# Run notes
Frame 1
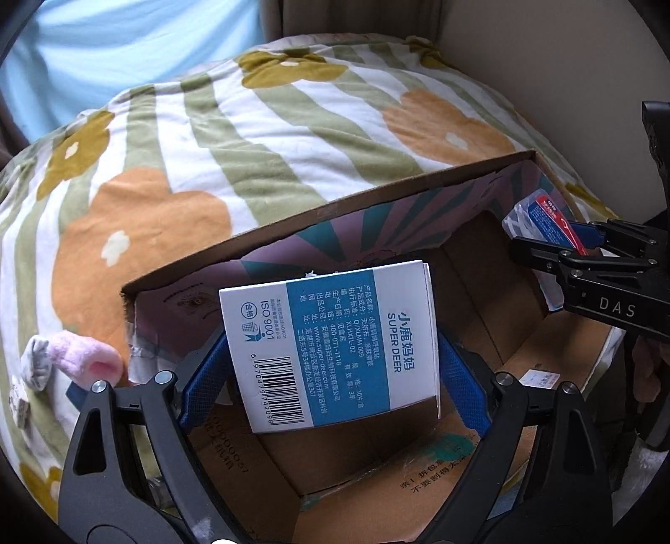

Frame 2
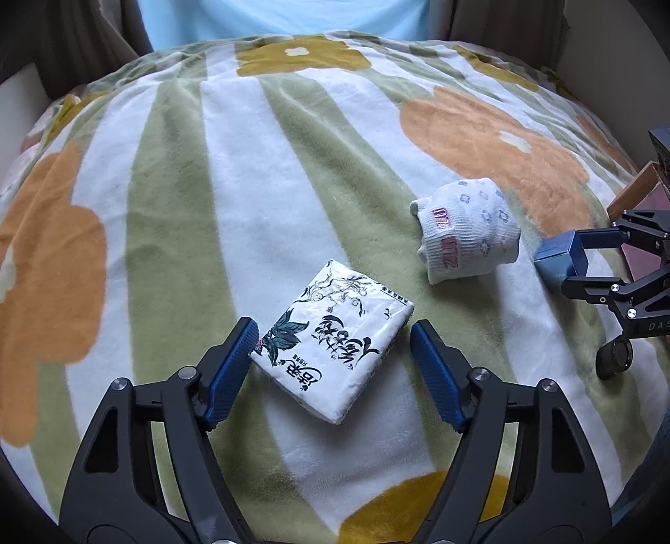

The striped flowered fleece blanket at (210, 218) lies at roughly 6 inches from the camera.
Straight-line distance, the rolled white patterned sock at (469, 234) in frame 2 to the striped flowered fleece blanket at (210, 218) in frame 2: 6 inches.
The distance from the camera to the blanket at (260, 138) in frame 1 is 13 inches.
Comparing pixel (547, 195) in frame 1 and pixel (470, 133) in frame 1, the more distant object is pixel (470, 133) in frame 1.
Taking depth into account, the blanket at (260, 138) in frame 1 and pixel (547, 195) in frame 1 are 14 inches apart.
